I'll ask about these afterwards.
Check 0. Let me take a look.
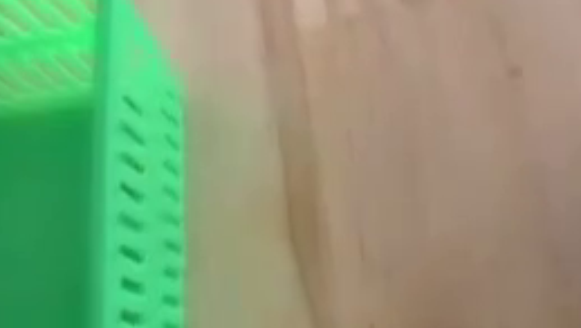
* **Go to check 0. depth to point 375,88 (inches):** 7.8
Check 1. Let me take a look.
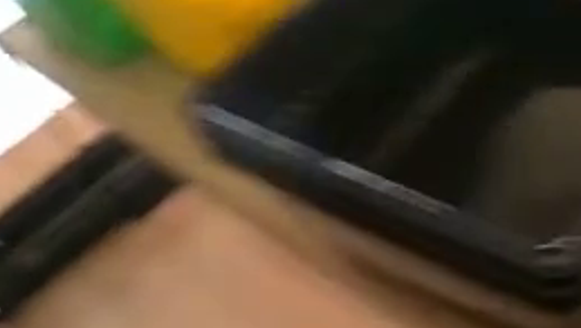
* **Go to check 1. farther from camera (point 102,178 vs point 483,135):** point 102,178
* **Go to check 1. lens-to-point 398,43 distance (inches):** 9.2
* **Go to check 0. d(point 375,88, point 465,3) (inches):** 1.3
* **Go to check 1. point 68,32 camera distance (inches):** 14.7
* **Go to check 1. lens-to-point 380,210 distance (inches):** 5.7
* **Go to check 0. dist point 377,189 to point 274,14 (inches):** 2.5
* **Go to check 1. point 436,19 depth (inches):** 9.5
